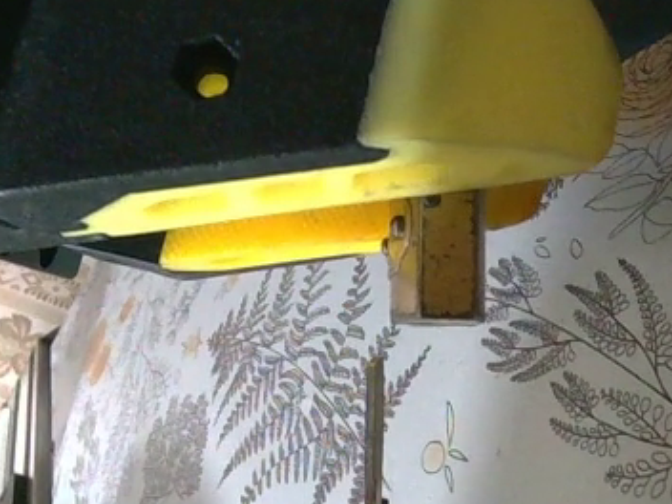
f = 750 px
depth at the spot at [67, 338] (millimeters) = 599
the spot at [149, 83] camera distance (millimeters) = 68
point-to-point distance the spot at [319, 230]–the spot at [579, 8] (millimeters) = 48
farther object (the spot at [579, 8] | the spot at [67, 409]) = spot at [67, 409]
sensor-to-spot at [558, 56] distance (millimeters) = 81
z offset the spot at [319, 230] from the spot at [170, 216] (millimeters) = 27
